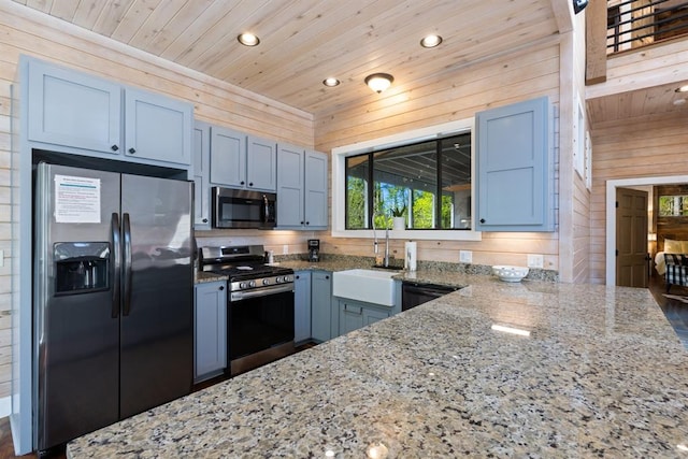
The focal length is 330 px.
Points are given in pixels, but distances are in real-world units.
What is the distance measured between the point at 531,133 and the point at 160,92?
126 inches

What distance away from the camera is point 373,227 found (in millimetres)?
3938

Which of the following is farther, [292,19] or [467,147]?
[467,147]

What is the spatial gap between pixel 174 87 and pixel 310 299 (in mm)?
2483

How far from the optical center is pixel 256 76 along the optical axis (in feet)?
11.0

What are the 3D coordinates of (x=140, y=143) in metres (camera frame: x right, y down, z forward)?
(-1.47, -0.62, 2.38)

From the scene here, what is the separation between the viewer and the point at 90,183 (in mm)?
1985

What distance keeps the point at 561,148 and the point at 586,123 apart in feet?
5.81

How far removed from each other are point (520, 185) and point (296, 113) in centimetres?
283

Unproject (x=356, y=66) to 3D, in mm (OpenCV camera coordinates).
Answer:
(117, -1551, 3125)

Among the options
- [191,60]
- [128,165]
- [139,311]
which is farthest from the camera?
[191,60]

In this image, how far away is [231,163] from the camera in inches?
127

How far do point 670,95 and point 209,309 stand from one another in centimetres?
511

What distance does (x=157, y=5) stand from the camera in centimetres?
231

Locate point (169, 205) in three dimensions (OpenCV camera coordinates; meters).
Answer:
(-1.23, -0.17, 2.32)

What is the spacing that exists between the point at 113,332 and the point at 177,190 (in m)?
1.01

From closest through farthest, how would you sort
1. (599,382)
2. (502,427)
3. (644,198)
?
(502,427) → (599,382) → (644,198)

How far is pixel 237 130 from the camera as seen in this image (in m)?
3.47

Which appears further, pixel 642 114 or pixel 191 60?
pixel 642 114

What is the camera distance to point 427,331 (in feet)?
4.19

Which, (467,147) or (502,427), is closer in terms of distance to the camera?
(502,427)

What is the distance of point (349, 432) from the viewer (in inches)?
25.2

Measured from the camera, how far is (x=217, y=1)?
225 centimetres
